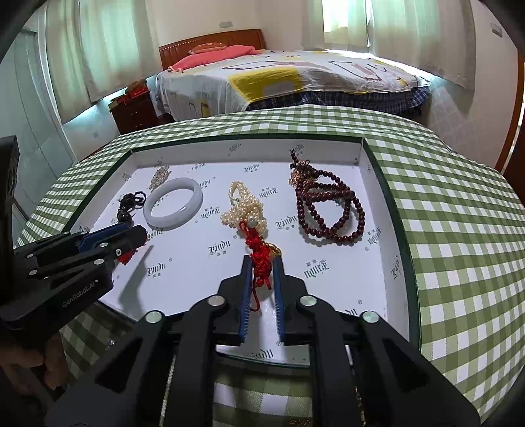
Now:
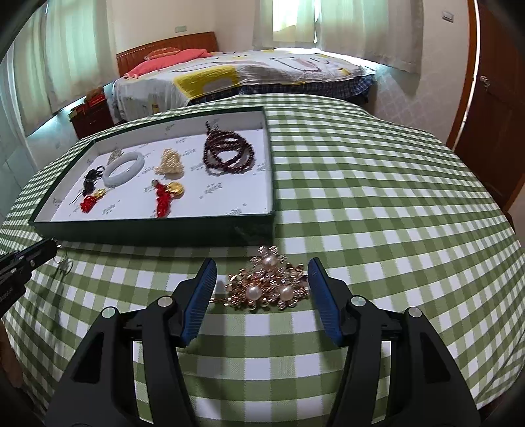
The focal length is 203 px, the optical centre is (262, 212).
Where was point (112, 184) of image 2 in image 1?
[158, 226]
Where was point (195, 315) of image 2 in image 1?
on the gripper
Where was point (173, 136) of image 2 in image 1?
[239, 159]
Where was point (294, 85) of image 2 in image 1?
[356, 94]
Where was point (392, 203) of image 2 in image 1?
[485, 288]
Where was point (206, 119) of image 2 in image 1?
[289, 145]
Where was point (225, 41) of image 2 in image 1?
[272, 39]
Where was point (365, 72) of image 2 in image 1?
[421, 83]
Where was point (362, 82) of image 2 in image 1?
[418, 94]
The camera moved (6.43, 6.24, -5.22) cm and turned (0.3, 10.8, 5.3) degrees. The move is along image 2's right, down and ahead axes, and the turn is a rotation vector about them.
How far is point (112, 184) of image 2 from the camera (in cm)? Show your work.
In image 1: (158, 226)
Lens distortion: too large to triangulate
Estimated depth ≈ 20.9 cm
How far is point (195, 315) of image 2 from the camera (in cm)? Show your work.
In image 1: it moves with the camera, so can't triangulate
Estimated depth ≈ 7.5 cm
